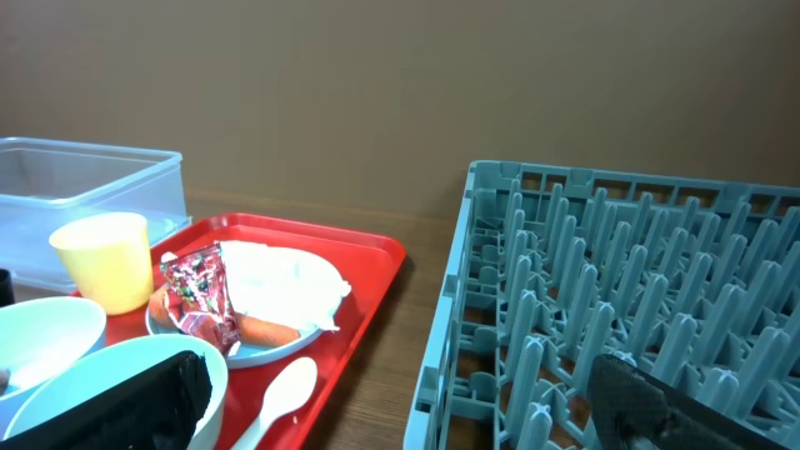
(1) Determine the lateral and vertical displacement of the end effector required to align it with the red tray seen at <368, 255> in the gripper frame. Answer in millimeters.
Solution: To center the red tray seen at <368, 255> on the tool axis, the gripper moves 38 millimeters left and 182 millimeters down.
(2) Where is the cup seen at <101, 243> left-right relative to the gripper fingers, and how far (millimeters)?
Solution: Roughly 272 millimeters left for the cup seen at <101, 243>.
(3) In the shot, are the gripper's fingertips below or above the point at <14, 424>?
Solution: The gripper's fingertips appear above the point at <14, 424> in the shot.
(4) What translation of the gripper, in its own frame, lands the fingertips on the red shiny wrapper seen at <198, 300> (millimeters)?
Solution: Measured from the fingertips in the gripper's frame, the red shiny wrapper seen at <198, 300> lies 176 millimeters left, 139 millimeters down and 224 millimeters forward.
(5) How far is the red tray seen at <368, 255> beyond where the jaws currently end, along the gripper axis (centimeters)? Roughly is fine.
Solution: Around 39 centimeters to go.
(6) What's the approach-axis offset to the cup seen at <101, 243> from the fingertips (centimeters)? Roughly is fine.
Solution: Something like 26 centimeters.
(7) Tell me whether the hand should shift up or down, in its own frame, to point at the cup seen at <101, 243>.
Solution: In gripper coordinates, pointing straight at the cup seen at <101, 243> requires the gripper to move down.
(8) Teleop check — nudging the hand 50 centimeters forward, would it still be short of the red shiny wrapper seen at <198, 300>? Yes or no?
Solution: no
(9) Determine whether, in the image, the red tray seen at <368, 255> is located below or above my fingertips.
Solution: The red tray seen at <368, 255> appears above the fingertips in the image.
